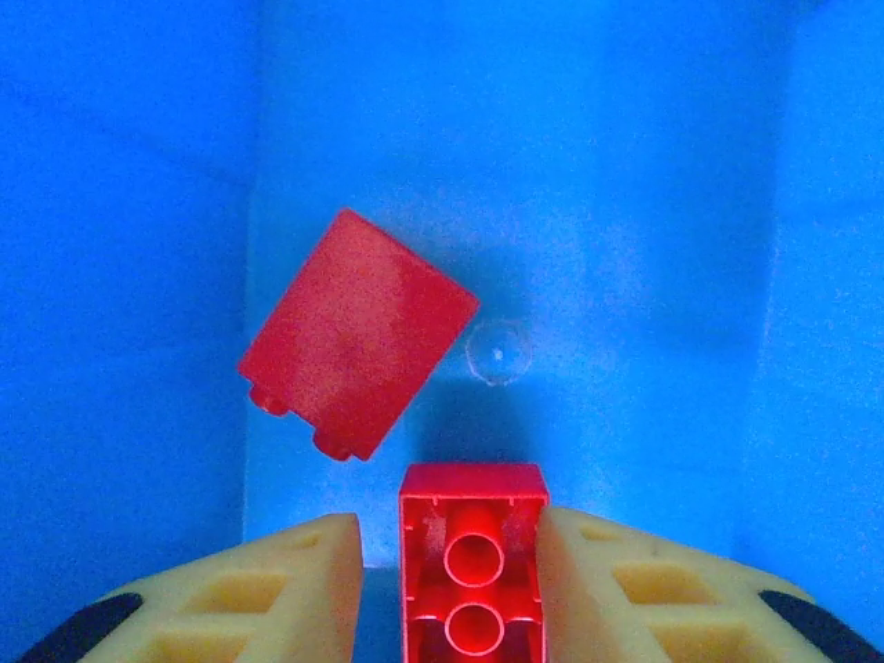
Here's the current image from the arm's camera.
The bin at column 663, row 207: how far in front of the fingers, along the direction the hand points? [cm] 5.8 cm
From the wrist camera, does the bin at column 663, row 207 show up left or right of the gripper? right
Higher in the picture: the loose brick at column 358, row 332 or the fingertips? the loose brick at column 358, row 332
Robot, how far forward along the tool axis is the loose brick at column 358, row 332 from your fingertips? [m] 0.028 m
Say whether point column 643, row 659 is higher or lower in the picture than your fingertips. lower
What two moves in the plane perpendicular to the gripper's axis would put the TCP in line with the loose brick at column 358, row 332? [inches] left 0.7 in; up 1.0 in
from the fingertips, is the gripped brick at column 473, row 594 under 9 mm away nope
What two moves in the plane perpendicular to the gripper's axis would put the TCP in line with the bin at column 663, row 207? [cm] right 5.1 cm; up 4.4 cm
